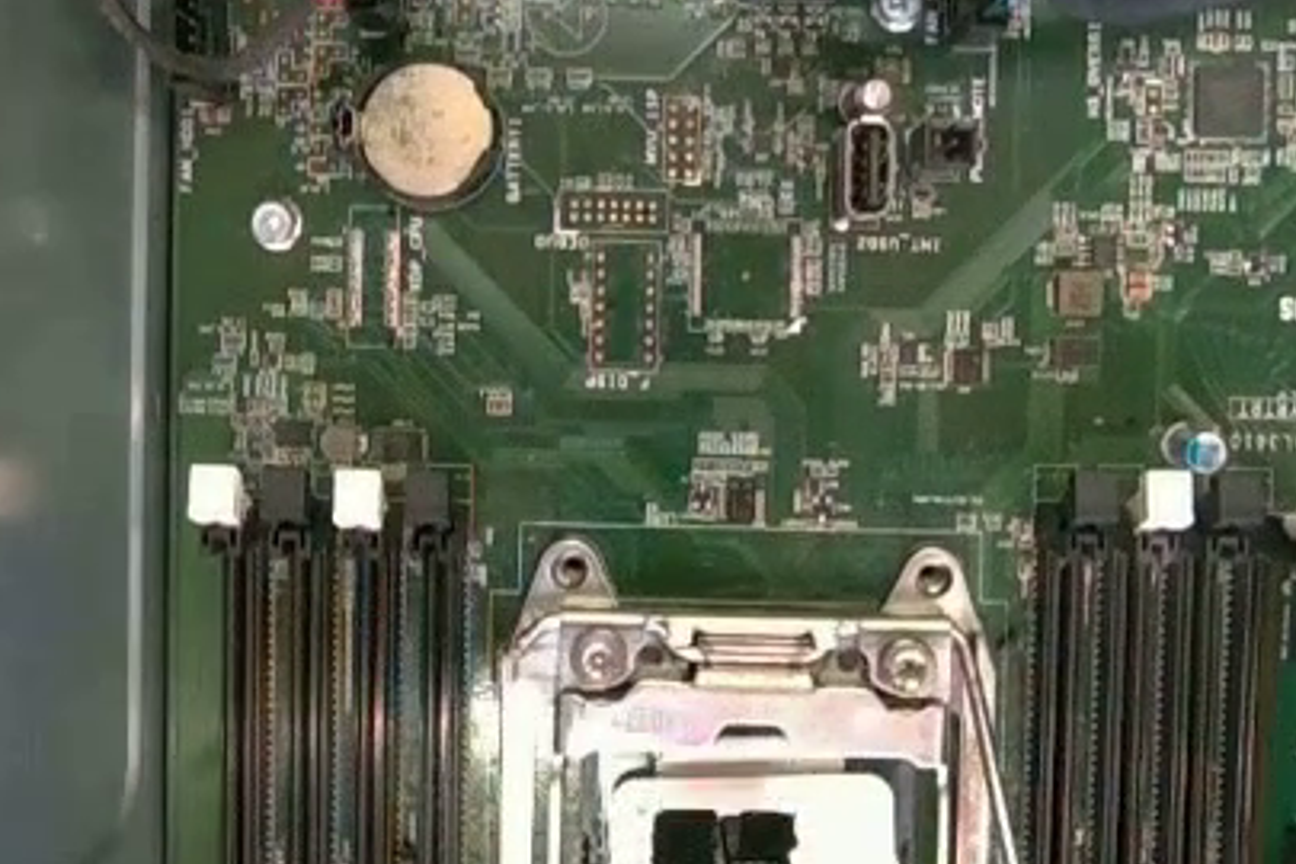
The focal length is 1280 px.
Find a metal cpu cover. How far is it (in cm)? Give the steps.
Pixel: (843, 721)
Edge pixels: (504, 761), (997, 774)
Apparent size = √((997 − 504)² + (774 − 761)²) = 493 px
Real size ≈ 7.5 cm
Distance from the camera = focal length × real size ÷ apparent size = 1280 × 7.5 ÷ 493 = 19.5 cm
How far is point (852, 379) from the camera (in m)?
0.195
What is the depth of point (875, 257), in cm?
19.5
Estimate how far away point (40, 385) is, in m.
0.161
